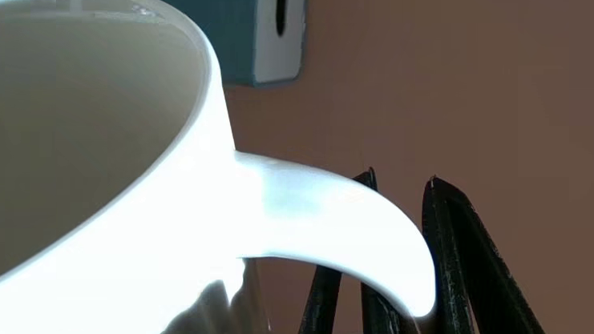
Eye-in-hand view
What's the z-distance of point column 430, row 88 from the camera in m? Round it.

Close to 0.46 m.

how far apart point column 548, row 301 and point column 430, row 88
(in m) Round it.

Straight line: 0.23 m.

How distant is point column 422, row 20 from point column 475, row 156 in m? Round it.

Close to 0.13 m.

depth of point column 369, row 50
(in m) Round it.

The depth is 0.48 m.

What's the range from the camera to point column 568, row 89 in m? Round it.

Roughly 0.42 m.

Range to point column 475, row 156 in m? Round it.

0.46 m, roughly.

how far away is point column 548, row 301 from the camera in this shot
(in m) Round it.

The depth is 0.45 m.

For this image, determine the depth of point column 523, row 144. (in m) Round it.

I'd estimate 0.44 m.

